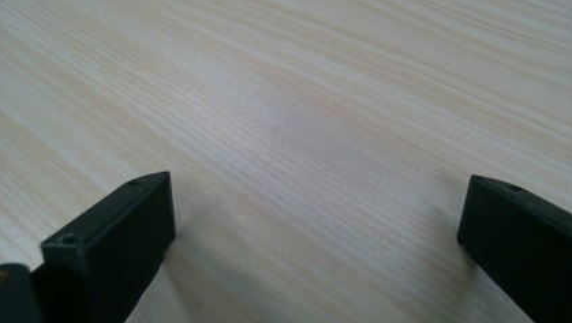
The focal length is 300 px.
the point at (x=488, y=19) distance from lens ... 14.4 cm.
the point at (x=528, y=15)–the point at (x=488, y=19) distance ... 2.1 cm.
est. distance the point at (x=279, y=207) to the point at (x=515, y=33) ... 14.0 cm.
